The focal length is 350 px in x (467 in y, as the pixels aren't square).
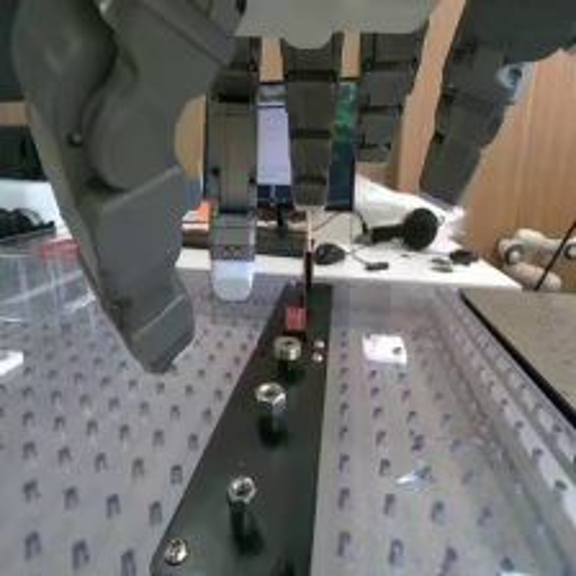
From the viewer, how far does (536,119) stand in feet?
8.08

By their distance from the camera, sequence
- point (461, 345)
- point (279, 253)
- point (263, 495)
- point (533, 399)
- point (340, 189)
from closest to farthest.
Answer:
1. point (263, 495)
2. point (533, 399)
3. point (461, 345)
4. point (279, 253)
5. point (340, 189)

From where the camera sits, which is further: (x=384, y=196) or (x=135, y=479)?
(x=384, y=196)

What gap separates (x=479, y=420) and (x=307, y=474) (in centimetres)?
14.1

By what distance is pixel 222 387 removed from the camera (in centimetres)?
28.9

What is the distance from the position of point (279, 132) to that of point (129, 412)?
1059 millimetres

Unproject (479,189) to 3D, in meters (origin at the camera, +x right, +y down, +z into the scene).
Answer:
(1.359, -0.534, 2.533)

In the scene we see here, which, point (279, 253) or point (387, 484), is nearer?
point (387, 484)

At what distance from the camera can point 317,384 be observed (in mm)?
280

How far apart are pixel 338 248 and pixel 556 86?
2.45 metres

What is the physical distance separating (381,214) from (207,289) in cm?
85.2

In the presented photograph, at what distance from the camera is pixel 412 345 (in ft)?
1.18

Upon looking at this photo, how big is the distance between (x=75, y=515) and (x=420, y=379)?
0.26 meters

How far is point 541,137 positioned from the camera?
2490 mm

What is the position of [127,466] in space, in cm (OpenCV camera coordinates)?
(-9.9, 8.2, 21.2)

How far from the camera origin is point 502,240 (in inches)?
98.27

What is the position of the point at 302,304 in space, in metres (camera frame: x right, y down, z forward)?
(0.012, 0.016, 0.413)

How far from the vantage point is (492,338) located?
1.239 feet

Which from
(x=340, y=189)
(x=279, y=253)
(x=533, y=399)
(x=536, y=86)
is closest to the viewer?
(x=533, y=399)

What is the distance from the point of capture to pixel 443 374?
31.1 centimetres

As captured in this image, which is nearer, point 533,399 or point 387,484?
point 387,484

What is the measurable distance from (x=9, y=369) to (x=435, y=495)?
34.3cm

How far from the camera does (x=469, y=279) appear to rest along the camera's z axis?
0.85 meters
